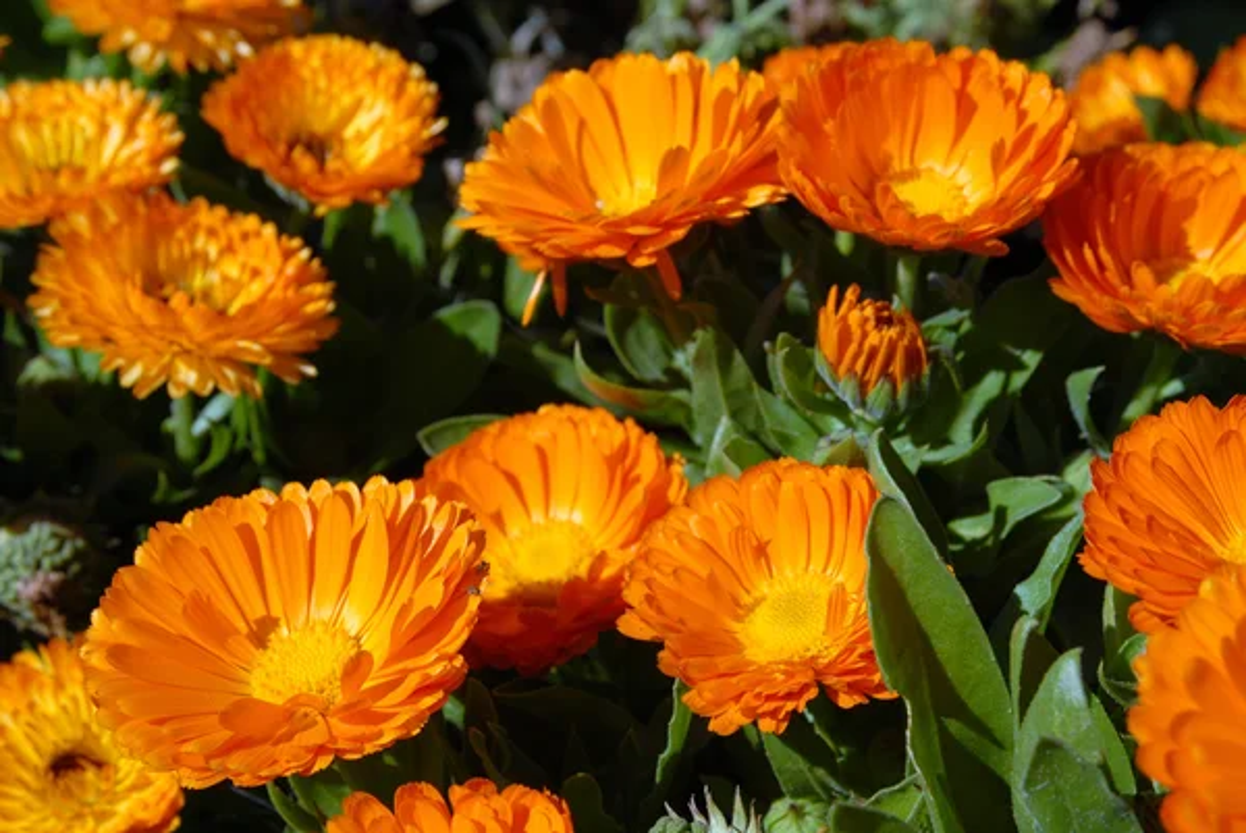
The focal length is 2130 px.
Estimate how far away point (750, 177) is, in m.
0.387
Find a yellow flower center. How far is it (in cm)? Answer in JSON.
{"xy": [304, 663], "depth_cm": 35.5}
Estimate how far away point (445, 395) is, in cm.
46.8
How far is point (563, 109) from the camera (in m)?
0.408
